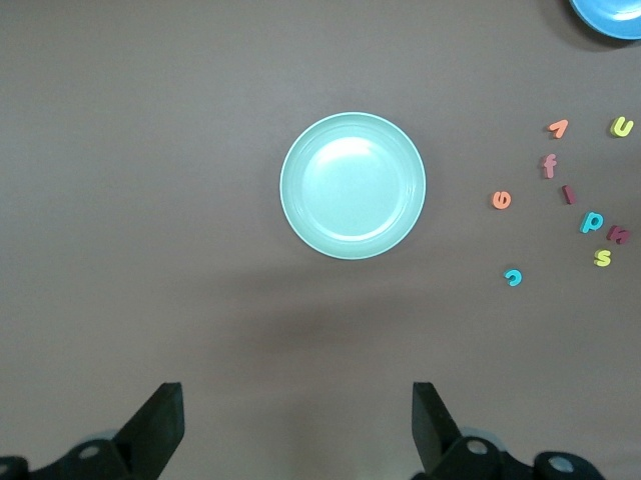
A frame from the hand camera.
required lateral move for the round pale mint-green plate at pixel (353,175) = right
fingertip plane to the round pale mint-green plate at pixel (353,175) = 39 centimeters
